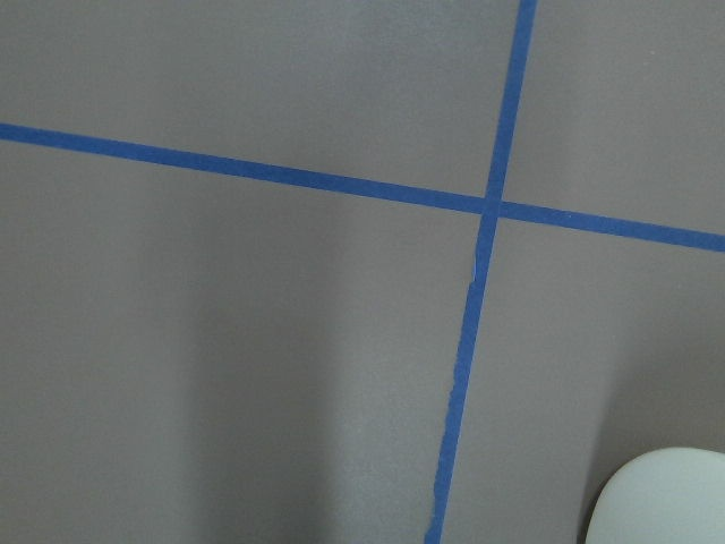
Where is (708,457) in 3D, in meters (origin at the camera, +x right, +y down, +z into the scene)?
(0.212, 0.115, 0.320)

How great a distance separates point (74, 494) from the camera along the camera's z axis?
0.341 meters

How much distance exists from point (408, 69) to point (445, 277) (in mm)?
127

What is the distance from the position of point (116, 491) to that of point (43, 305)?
12.9 cm

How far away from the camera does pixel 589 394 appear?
1.068ft

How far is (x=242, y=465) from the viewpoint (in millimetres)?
335

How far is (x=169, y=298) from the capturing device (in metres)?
0.329

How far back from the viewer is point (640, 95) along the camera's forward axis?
1.021 ft

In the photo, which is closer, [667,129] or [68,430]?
[667,129]

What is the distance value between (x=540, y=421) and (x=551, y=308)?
7.1cm

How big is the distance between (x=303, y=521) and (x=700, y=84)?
36.3cm

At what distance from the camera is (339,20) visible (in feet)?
1.028

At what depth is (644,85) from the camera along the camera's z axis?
1.019ft

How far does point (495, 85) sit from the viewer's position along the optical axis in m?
0.313

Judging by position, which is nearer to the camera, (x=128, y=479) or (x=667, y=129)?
(x=667, y=129)

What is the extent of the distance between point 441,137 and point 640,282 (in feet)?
0.494

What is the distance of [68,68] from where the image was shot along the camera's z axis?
12.63 inches

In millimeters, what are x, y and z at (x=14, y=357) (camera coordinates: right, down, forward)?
(-224, 56, 335)

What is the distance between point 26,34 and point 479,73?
10.95 inches

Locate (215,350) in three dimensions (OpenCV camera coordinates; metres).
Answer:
(-0.093, 0.051, 0.330)
